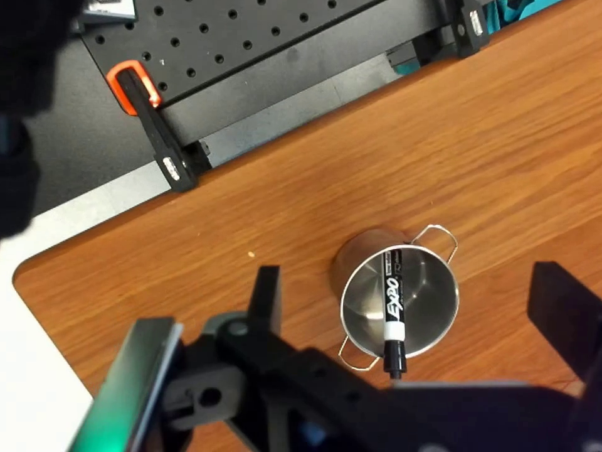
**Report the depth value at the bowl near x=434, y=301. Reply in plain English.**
From the look of it, the bowl near x=434, y=301 is 393 mm from the camera.

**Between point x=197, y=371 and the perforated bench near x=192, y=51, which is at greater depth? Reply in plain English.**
Depth comparison of point x=197, y=371 and the perforated bench near x=192, y=51: the farther is the perforated bench near x=192, y=51.

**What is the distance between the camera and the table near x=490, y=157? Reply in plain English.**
The distance from the camera to the table near x=490, y=157 is 397 mm.

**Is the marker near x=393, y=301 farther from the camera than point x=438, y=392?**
yep

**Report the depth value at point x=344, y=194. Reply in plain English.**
In camera coordinates, point x=344, y=194 has a depth of 397 mm.

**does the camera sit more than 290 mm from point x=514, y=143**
yep

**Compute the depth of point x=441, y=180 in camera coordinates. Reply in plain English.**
Along the camera's viewing axis, point x=441, y=180 is 399 mm out.

